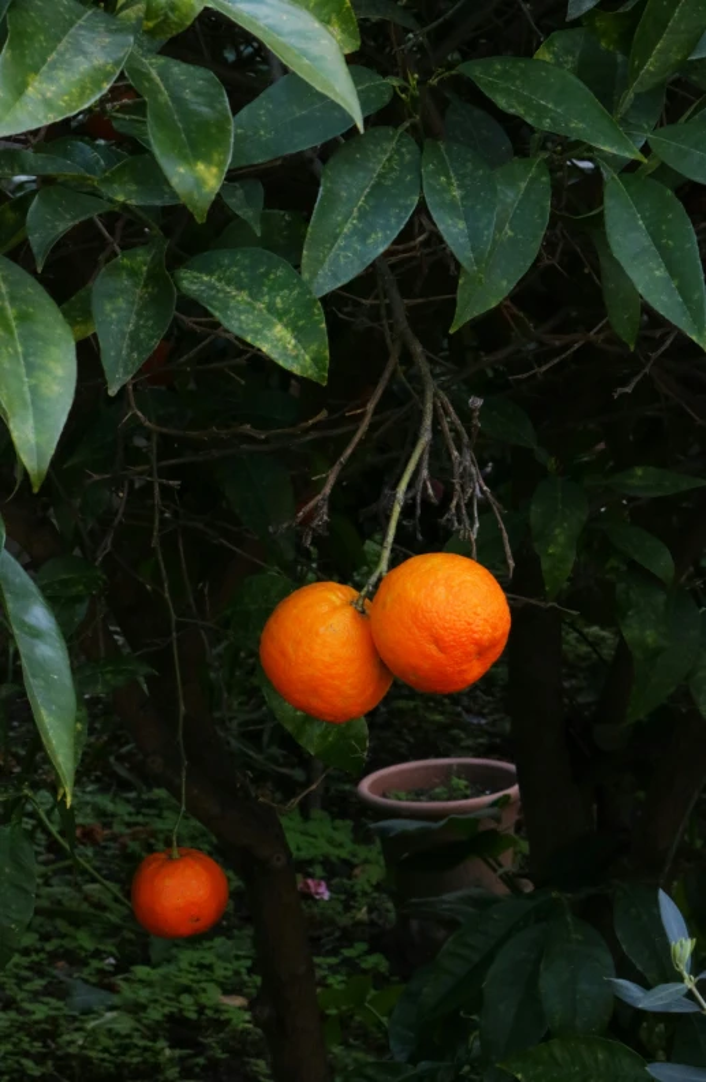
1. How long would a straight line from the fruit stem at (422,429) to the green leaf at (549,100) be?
As the crow flies, the fruit stem at (422,429) to the green leaf at (549,100) is 0.19 m.
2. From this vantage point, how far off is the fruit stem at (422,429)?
The fruit stem at (422,429) has a depth from the camera of 1.03 m.
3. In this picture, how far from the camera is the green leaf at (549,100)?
From where the picture was taken, the green leaf at (549,100) is about 1.06 m away.
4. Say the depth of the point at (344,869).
From the viewpoint of this photo, the point at (344,869) is 3.66 m away.
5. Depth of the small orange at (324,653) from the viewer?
Seen from the camera, the small orange at (324,653) lies at a depth of 1.12 m.
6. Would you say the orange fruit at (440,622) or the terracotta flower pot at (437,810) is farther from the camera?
Between the orange fruit at (440,622) and the terracotta flower pot at (437,810), the greater distance from the camera belongs to the terracotta flower pot.
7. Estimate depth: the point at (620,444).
The depth of the point at (620,444) is 1.93 m.
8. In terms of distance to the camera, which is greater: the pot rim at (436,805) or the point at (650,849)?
Measured from the camera, the farther of the pot rim at (436,805) and the point at (650,849) is the pot rim at (436,805).
